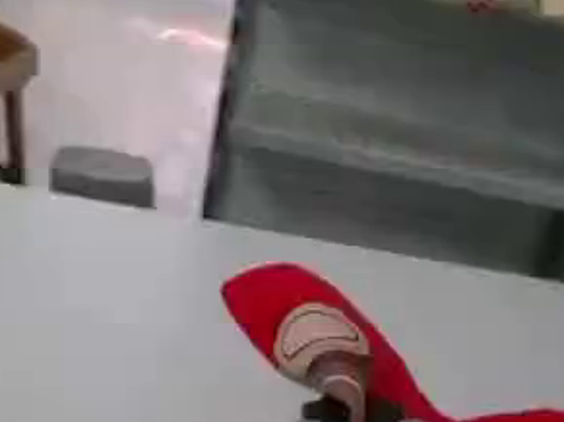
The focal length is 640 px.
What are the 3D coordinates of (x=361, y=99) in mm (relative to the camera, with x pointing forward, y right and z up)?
(1649, 205, 282)

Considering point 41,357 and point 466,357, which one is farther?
point 466,357

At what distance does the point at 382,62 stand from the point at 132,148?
77.1 centimetres

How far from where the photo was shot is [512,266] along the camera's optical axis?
176.7 centimetres

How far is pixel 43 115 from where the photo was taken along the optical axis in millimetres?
1893

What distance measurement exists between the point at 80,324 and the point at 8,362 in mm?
58

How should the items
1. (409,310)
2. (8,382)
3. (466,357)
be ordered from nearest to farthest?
(8,382)
(466,357)
(409,310)

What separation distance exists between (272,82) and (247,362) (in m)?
1.304

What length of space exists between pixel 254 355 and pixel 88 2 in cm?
161.1

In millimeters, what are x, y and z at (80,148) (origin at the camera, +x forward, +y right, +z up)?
(1744, -534, 164)

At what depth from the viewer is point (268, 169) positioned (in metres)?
1.683

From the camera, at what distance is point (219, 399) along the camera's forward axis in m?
0.365

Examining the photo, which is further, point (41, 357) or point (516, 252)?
point (516, 252)

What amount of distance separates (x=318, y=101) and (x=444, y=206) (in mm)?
437

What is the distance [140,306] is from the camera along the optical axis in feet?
1.466

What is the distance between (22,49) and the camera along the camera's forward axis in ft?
5.186

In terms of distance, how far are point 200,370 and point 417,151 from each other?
3.604 feet

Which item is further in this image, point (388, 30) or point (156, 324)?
point (388, 30)

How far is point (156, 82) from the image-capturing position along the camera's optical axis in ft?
6.074

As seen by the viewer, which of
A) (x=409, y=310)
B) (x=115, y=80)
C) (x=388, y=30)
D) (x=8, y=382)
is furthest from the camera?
(x=115, y=80)

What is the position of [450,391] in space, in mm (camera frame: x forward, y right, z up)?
(418, 114, -122)

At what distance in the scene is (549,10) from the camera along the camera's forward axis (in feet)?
4.033

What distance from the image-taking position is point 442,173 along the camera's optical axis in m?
1.344
